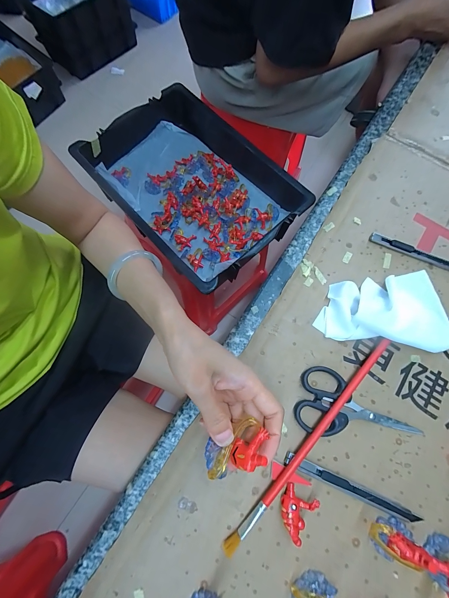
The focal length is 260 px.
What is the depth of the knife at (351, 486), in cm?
24.3
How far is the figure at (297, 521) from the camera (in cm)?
23.3
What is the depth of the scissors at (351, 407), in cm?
26.2
